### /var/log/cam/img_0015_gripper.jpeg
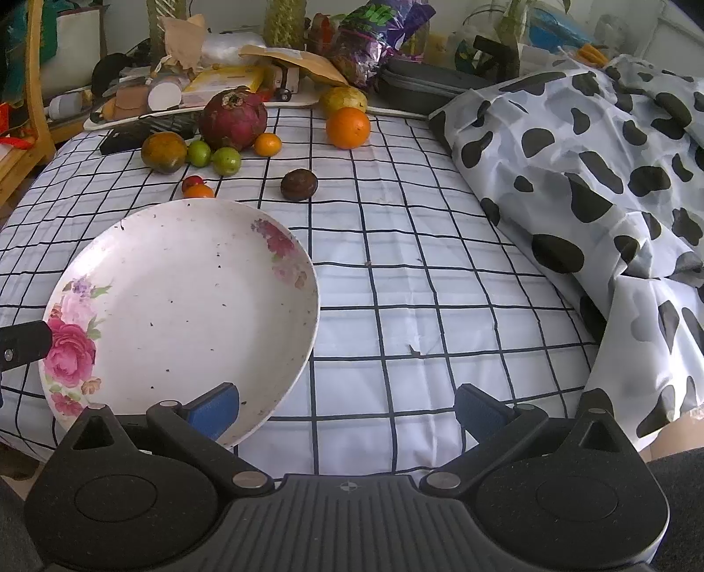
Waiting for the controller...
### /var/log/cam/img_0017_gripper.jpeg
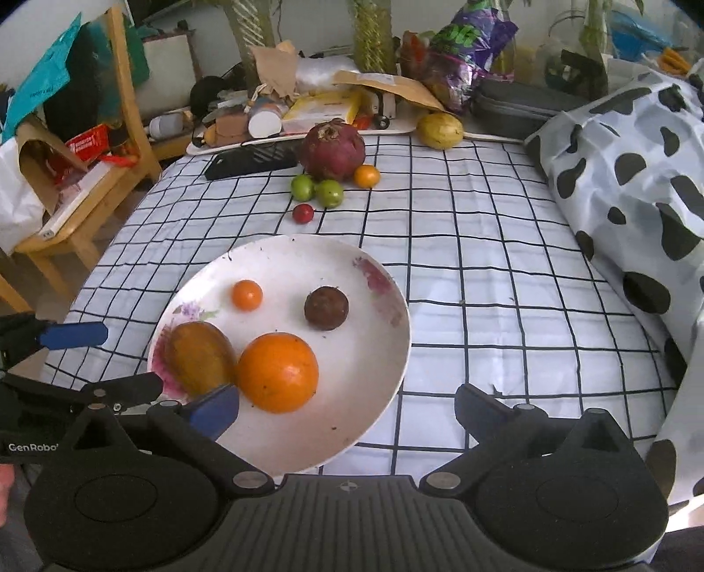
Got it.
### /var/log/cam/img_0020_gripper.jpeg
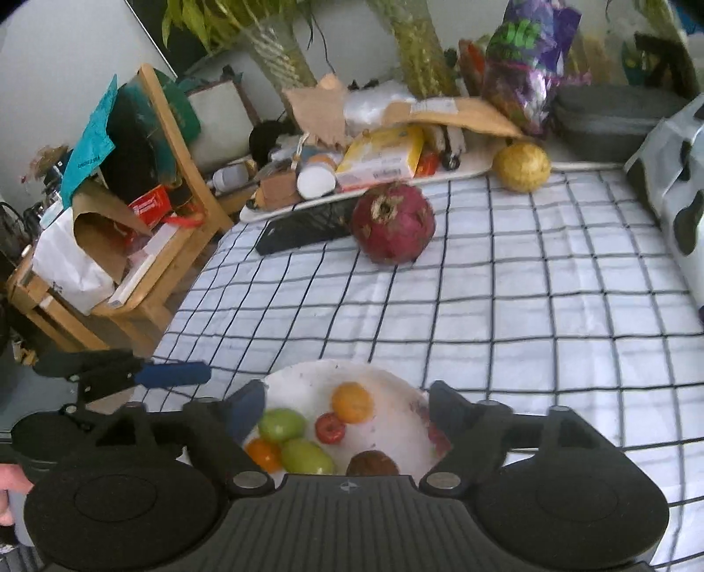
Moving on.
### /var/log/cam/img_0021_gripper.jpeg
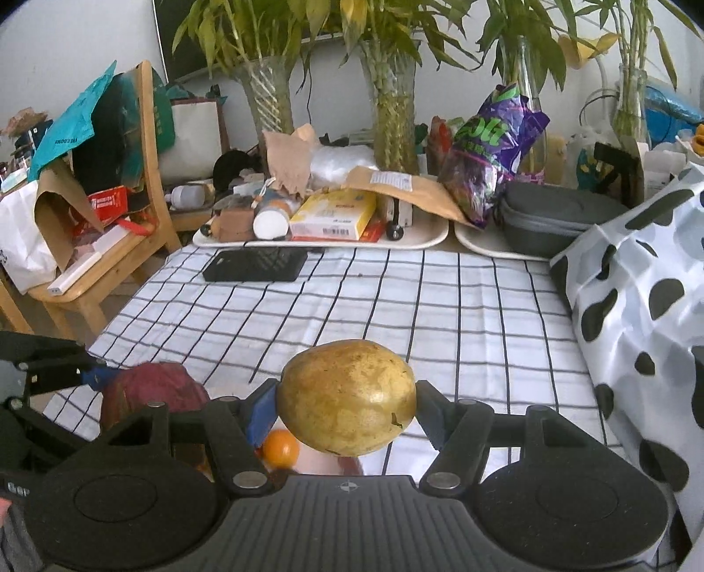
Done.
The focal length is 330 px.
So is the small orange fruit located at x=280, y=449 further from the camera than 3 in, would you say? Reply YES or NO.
YES
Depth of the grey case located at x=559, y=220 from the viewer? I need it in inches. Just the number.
12.8
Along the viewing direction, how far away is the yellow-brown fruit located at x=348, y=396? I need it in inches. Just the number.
4.4
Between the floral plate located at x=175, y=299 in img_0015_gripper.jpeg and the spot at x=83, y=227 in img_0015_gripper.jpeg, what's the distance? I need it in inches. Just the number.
6.7
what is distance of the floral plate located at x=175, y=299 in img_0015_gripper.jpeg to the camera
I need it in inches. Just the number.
8.4
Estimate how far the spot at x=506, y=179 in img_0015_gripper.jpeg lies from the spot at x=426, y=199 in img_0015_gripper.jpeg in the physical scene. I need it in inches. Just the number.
4.0
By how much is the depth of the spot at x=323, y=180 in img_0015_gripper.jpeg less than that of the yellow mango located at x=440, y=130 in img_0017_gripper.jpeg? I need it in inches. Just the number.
2.2
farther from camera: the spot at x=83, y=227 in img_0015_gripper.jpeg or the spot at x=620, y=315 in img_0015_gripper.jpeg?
spot at x=83, y=227 in img_0015_gripper.jpeg
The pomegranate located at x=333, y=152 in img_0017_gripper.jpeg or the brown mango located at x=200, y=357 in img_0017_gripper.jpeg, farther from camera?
pomegranate
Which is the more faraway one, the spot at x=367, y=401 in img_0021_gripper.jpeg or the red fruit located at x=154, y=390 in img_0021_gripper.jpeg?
red fruit located at x=154, y=390 in img_0021_gripper.jpeg
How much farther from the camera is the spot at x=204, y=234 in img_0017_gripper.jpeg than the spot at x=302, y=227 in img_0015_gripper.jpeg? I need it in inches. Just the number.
3.5
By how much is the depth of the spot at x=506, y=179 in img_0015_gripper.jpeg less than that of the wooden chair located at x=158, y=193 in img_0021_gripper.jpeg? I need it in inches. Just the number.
18.9
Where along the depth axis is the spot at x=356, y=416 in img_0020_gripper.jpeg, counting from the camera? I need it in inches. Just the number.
8.1
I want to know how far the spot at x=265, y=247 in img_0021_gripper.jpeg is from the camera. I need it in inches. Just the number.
18.6
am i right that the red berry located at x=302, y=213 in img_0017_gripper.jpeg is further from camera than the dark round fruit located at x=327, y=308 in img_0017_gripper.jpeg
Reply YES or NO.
YES
